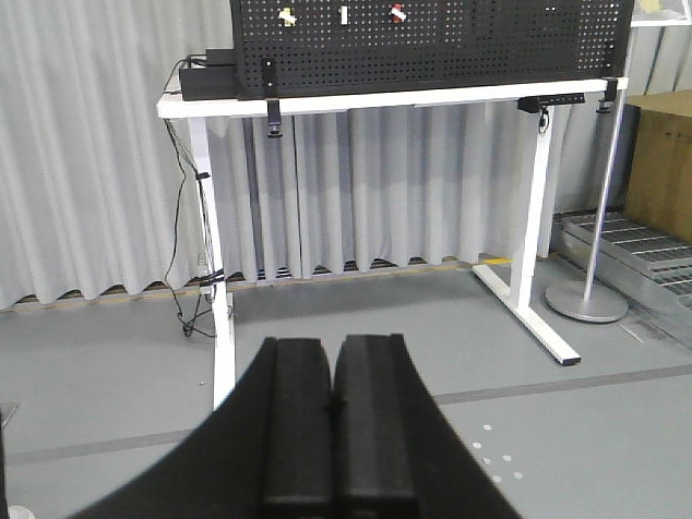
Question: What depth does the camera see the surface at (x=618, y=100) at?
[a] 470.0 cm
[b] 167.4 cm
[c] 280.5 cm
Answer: [b] 167.4 cm

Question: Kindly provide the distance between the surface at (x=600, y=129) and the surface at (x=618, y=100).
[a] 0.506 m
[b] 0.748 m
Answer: [b] 0.748 m

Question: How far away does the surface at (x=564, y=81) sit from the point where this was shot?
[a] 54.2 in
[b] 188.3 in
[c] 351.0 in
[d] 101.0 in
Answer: [a] 54.2 in

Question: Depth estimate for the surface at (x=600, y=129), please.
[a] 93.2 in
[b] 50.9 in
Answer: [a] 93.2 in

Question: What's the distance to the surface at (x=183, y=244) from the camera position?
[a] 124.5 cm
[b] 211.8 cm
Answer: [b] 211.8 cm

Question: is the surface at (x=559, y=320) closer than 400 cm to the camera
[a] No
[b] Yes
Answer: [b] Yes

